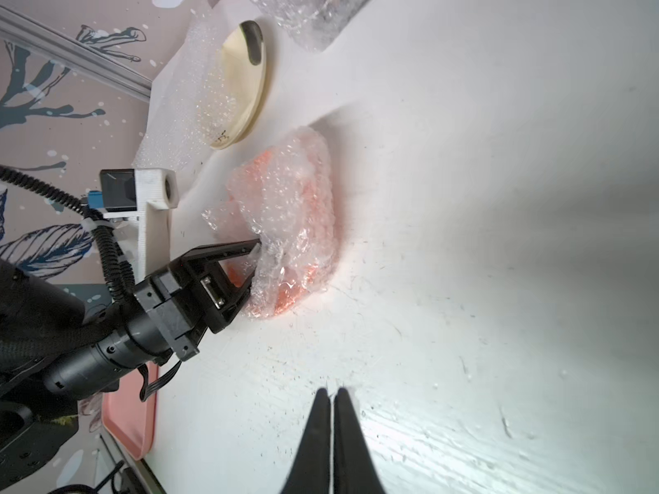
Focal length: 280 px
Operator: Does the gap between the lens and point [624, 244] exceed 20 cm? Return a boolean.
Robot: False
Operator: Point [418, 335] vs point [588, 458]: is the first one farther from the camera? Return a boolean.
Robot: True
Operator: Looking at this photo, is point [45, 114] farther from the camera than point [498, 402]? Return a boolean.
Robot: True
